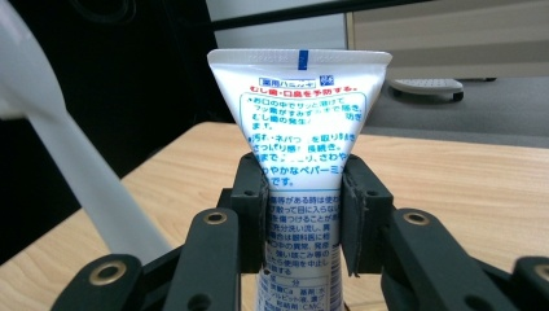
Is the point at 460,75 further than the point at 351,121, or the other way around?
the point at 460,75

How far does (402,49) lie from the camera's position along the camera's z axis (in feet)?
3.781

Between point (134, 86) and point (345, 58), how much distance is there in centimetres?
126.8

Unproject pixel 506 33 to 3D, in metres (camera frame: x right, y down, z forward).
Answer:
(0.809, -0.424, 0.971)

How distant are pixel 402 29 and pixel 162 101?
1072 millimetres

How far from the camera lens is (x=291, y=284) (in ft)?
0.285

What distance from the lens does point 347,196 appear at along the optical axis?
0.084 m

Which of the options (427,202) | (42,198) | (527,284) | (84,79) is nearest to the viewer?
(527,284)

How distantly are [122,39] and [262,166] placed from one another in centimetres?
126.2

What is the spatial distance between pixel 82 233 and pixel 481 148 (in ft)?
1.655

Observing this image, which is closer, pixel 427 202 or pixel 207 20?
pixel 427 202

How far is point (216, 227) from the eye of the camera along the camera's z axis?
0.067 metres

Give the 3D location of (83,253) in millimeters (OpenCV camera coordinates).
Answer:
(-221, 114, 325)

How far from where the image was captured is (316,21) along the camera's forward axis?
122.9 centimetres

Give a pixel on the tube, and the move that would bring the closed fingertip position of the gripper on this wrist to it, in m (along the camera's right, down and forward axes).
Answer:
(298, 175), offset (-0.001, 0.000, -0.025)

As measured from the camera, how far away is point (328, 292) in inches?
3.50

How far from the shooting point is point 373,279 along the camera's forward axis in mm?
229

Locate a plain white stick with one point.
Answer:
(70, 156)

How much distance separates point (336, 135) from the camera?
0.090 meters
